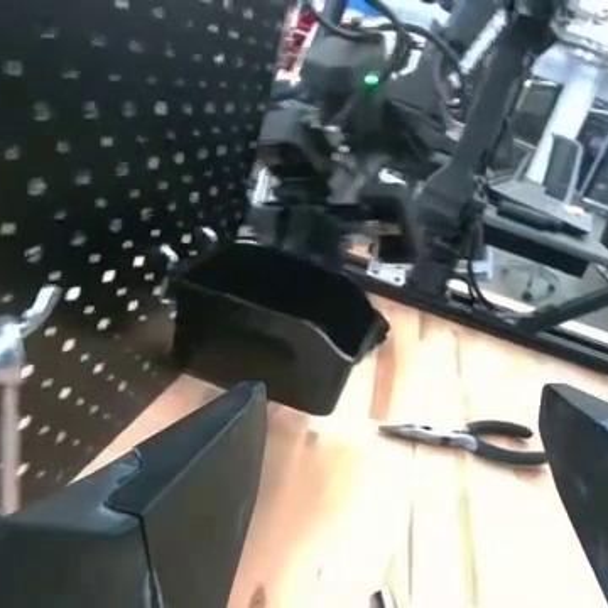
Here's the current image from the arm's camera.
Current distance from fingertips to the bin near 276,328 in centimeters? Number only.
18.5
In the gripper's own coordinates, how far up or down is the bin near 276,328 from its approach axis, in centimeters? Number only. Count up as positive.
-5.2
